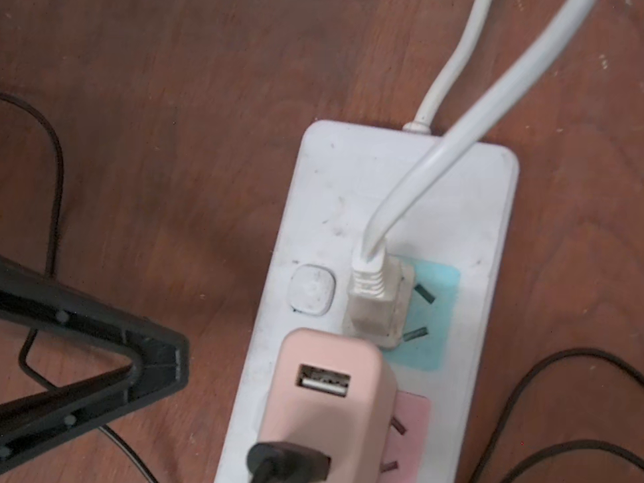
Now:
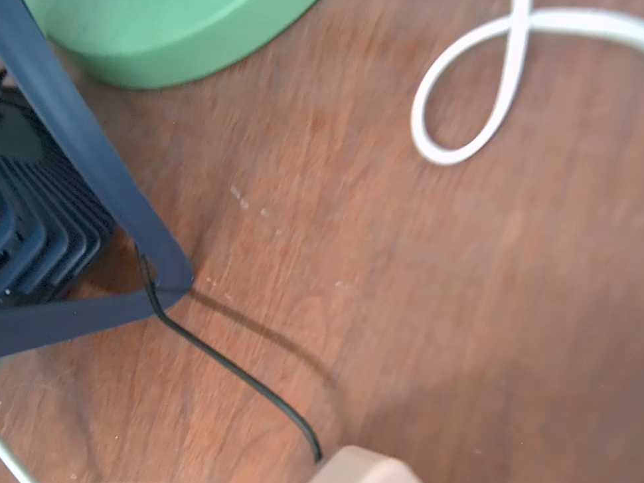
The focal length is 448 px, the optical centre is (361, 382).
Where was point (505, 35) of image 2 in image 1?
out of view
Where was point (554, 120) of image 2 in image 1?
out of view
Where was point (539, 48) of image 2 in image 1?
out of view
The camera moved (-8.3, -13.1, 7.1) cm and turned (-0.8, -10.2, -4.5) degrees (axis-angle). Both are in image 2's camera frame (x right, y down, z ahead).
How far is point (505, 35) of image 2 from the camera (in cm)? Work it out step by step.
Same point in image 1: out of view, so can't triangulate
Estimated depth ≈ 15.8 cm
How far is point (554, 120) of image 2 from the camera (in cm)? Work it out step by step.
Same point in image 1: out of view, so can't triangulate
Estimated depth ≈ 14.9 cm
